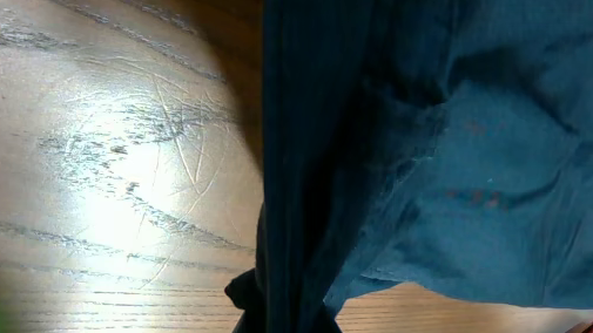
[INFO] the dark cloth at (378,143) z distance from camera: 14 cm
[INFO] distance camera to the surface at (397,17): 12 cm
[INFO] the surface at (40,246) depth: 13 cm
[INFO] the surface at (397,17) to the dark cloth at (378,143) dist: 4 cm
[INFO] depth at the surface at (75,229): 13 cm
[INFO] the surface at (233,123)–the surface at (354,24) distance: 5 cm
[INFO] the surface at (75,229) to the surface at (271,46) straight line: 9 cm
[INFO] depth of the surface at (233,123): 13 cm
